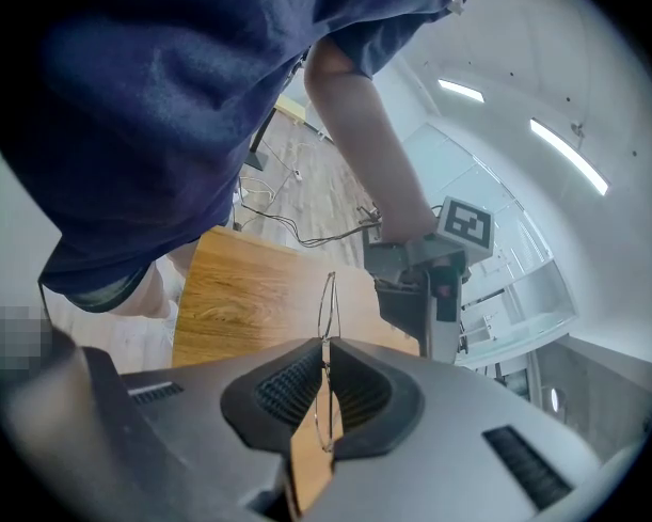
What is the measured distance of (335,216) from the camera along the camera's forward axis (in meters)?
2.20

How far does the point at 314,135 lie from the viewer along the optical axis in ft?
11.75

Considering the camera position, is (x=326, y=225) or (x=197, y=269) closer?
(x=197, y=269)

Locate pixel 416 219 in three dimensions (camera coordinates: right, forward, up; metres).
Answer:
(0.105, 0.170, 0.048)

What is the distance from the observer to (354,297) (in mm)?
443

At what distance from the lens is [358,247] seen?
2.18 m

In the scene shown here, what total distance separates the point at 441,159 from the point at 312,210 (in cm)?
332.8

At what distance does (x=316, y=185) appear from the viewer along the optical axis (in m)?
2.30

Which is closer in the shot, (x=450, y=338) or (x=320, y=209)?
(x=450, y=338)

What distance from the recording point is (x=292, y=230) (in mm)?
1591

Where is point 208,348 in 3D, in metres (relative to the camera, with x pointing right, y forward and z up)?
(-0.173, 0.191, -0.129)

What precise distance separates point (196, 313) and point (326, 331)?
24.6cm

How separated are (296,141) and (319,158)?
1.892 ft

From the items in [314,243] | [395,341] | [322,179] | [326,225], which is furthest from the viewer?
[322,179]

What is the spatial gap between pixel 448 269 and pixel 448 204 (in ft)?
0.26

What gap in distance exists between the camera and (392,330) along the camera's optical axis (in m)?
0.48

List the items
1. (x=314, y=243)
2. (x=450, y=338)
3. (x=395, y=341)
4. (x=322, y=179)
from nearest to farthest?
(x=450, y=338) < (x=395, y=341) < (x=314, y=243) < (x=322, y=179)

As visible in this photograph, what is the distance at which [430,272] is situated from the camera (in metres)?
0.16

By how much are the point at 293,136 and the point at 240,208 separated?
2.57 meters

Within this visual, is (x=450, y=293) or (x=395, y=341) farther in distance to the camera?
(x=395, y=341)

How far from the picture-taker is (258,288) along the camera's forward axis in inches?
11.35

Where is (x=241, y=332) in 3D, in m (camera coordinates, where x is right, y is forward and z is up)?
(-0.137, 0.233, -0.116)

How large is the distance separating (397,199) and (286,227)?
1.49 m
